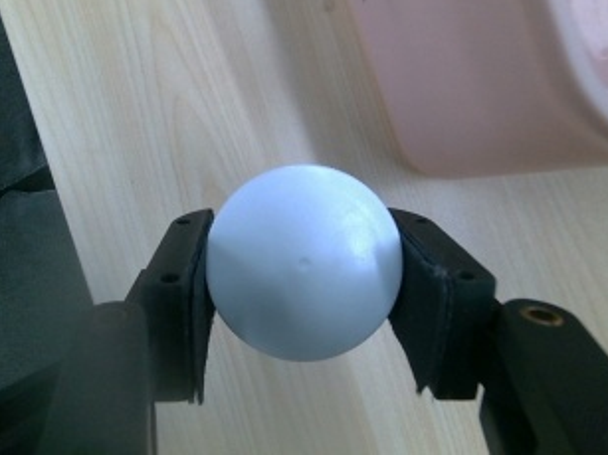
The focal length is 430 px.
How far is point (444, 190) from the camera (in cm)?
19.9
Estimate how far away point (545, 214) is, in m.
0.196
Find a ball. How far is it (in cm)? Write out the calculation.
Position in the image: (304, 244)
Opposite edges: (206, 262), (401, 262)
Size in the image = 401 − 206 = 195 px
Actual size ≈ 4.0 cm
Distance = focal length × actual size / size in the image = 430 × 4.0 / 195 = 8.8 cm
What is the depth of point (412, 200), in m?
0.200
